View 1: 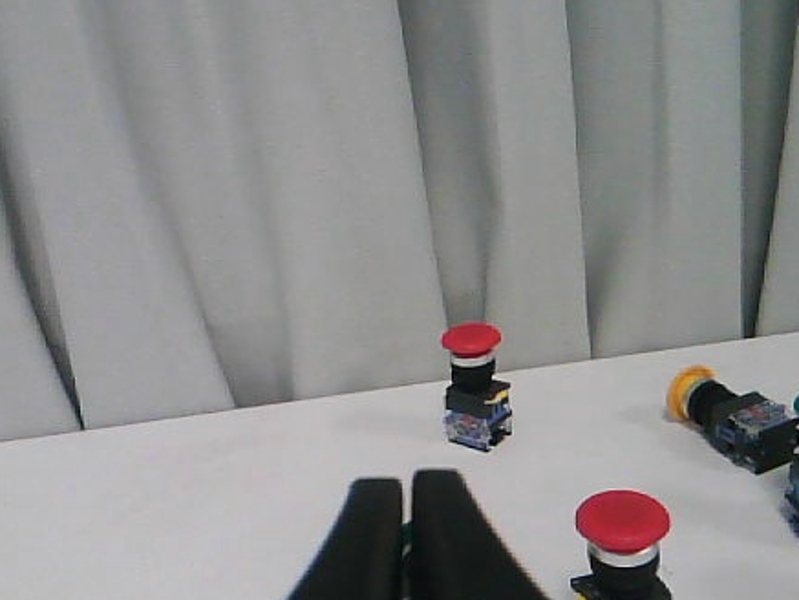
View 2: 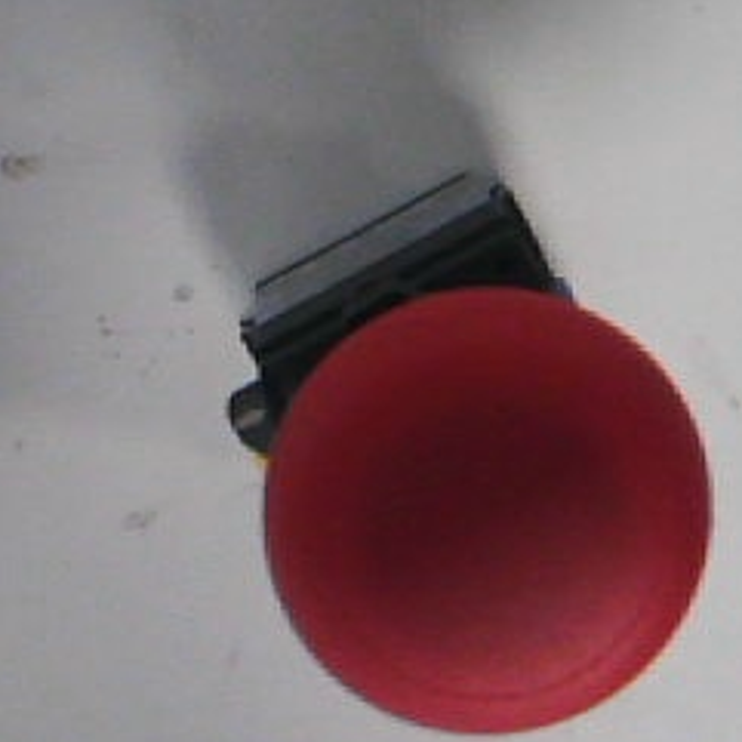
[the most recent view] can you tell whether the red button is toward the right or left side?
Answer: Right.
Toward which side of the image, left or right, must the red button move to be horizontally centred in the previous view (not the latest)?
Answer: Left.
